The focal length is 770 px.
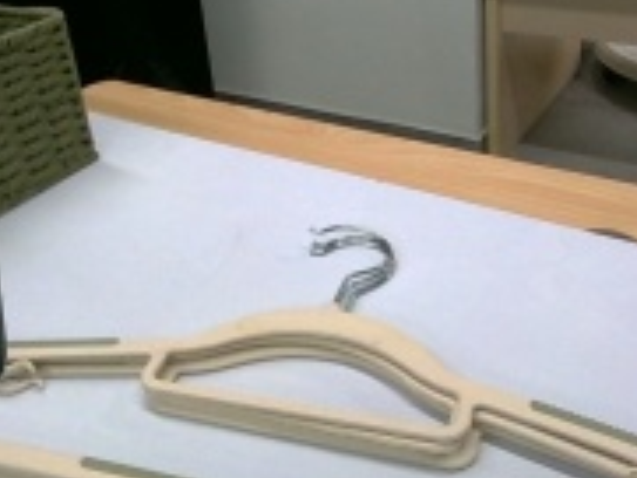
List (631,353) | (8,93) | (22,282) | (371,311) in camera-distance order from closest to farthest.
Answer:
1. (631,353)
2. (371,311)
3. (22,282)
4. (8,93)

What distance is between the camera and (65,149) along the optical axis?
0.566 m

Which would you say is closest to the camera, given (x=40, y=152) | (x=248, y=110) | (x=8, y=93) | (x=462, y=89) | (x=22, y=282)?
(x=22, y=282)

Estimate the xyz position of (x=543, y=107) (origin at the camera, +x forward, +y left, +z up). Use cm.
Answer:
(191.5, -56.2, 33.2)

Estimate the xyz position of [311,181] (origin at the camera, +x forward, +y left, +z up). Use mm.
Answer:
(538, 5, 41)

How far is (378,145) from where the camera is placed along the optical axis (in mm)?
613

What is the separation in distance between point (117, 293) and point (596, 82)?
1862 mm

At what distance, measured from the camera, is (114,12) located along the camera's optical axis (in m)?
1.547

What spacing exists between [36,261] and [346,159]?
0.802ft

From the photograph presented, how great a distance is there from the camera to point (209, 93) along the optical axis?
1.809 meters

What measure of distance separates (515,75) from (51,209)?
1.365m

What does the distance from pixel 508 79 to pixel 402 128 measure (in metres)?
0.268

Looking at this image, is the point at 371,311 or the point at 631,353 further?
the point at 371,311

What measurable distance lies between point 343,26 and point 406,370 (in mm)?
1465

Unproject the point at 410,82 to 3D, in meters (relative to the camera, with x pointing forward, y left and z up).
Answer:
(1.713, -0.205, 0.355)

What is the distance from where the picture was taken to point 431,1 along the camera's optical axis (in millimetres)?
1576

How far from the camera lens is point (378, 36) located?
1.692 metres

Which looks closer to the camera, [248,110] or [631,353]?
[631,353]

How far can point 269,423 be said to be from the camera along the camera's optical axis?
1.158 feet

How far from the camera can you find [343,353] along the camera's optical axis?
388mm

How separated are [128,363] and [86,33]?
1307 millimetres

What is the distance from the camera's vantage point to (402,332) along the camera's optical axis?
15.62 inches
